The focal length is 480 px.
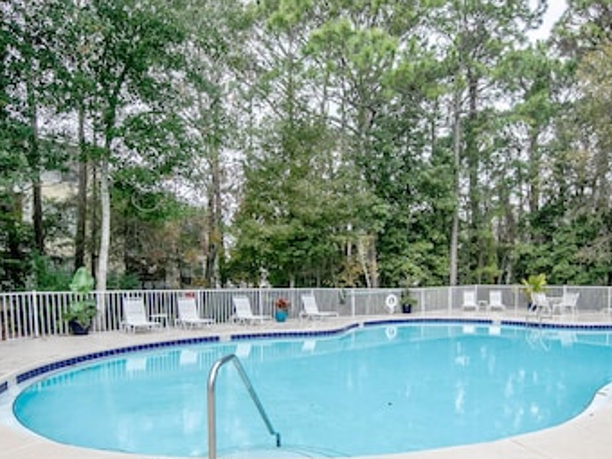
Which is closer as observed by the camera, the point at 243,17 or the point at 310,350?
the point at 310,350

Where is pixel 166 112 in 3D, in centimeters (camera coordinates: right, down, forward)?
(-313, -273, 1261)

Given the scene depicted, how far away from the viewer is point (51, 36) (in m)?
11.2

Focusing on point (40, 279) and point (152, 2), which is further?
point (40, 279)

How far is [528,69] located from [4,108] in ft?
45.8

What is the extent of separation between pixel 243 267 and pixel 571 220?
1171cm

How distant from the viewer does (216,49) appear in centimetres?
1270

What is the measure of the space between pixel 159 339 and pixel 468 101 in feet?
43.2

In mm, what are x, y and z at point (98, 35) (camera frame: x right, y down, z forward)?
(-4024, -3895, 11194)

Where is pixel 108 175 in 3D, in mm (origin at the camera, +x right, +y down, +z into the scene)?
(-4406, -1193, 12561)

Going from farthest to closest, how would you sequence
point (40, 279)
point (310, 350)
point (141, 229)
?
point (141, 229)
point (40, 279)
point (310, 350)

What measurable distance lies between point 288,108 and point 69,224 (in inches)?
338

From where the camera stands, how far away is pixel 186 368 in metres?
8.53

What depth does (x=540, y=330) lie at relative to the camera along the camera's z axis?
37.5ft

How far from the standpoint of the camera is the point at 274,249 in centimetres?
1490

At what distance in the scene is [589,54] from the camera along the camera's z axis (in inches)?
554

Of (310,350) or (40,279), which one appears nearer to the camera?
(310,350)

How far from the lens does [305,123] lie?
1571 cm

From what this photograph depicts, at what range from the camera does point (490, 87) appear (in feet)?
54.5

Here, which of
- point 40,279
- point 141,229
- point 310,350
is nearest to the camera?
point 310,350

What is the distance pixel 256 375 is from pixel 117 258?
11.1 m

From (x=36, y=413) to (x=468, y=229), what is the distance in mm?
14967

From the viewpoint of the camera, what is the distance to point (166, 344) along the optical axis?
33.6 feet
